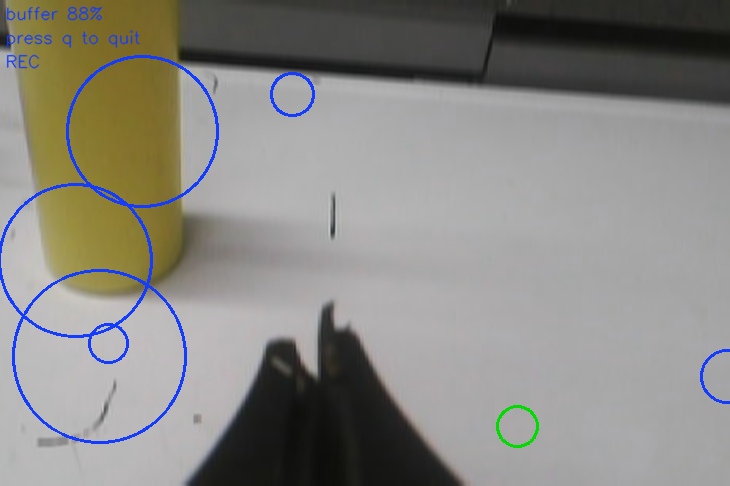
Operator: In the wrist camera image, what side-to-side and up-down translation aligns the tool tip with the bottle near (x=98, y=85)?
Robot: 8 cm left / 1 cm up
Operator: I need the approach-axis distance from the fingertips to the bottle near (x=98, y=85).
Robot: 18 cm
